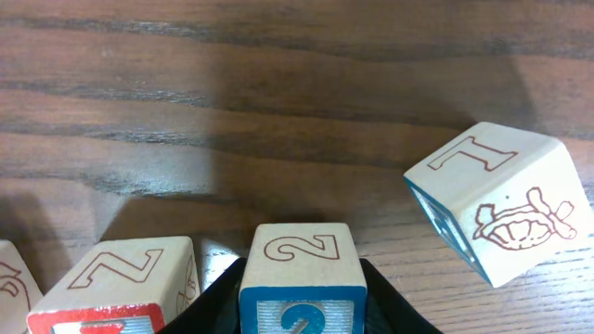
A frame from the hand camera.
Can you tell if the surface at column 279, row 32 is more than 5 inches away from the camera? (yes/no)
no

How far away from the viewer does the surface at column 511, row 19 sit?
about 8.7 centimetres

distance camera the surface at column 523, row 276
about 11.8 centimetres

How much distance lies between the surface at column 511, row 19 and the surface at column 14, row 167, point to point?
about 15.1 centimetres

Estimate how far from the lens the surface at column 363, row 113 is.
about 9.1 centimetres

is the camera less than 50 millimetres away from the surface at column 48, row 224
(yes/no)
no

